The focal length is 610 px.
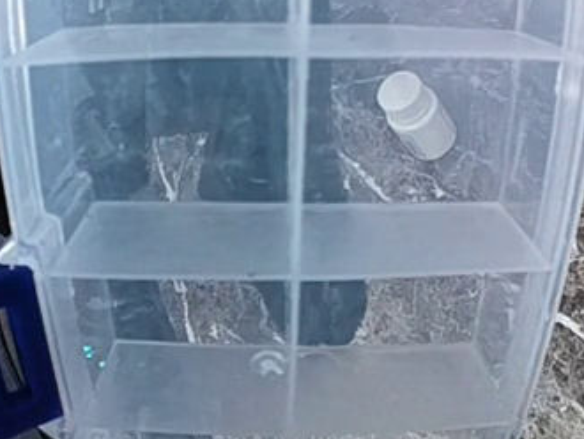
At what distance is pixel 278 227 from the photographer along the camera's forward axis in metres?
0.068

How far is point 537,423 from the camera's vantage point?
0.944 feet

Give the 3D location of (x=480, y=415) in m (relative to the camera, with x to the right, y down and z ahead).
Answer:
(0.024, 0.026, 0.074)

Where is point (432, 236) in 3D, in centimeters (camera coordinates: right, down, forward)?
(1.6, 0.2, 6.7)

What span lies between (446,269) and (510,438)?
0.093ft

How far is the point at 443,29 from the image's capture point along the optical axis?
60mm

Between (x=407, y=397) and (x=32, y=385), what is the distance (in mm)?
49

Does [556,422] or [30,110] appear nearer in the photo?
[30,110]

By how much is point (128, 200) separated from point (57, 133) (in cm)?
1.2

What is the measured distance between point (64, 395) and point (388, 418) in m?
0.041

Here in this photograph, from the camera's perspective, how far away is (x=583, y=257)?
309 mm

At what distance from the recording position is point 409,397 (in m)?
0.073

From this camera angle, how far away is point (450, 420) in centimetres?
7.3

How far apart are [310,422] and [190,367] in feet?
0.054

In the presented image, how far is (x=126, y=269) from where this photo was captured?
66mm

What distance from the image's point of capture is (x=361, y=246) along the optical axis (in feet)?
0.220

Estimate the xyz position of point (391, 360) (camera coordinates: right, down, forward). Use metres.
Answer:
(0.013, 0.018, 0.075)

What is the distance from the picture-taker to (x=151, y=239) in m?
0.068

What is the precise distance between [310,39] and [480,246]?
0.030 m
